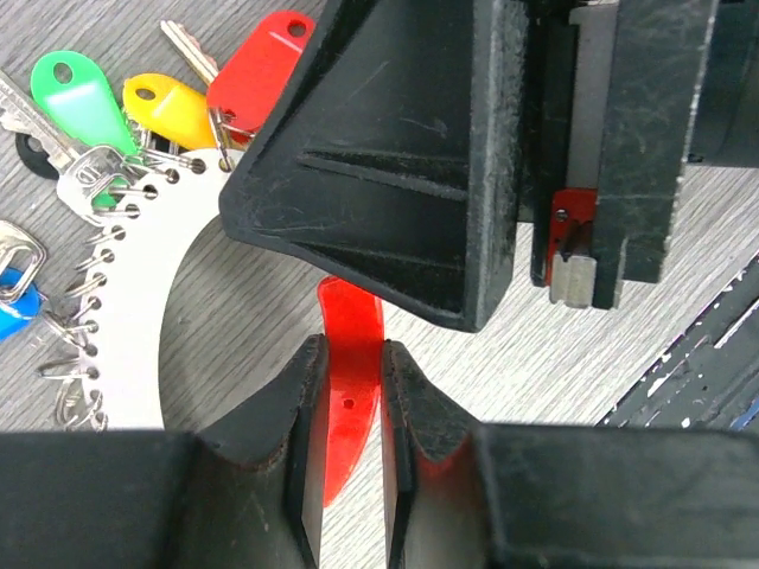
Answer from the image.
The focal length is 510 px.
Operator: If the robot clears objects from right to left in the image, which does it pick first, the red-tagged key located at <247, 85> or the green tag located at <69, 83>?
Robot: the red-tagged key
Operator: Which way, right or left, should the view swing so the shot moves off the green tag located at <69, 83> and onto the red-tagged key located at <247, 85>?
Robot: right
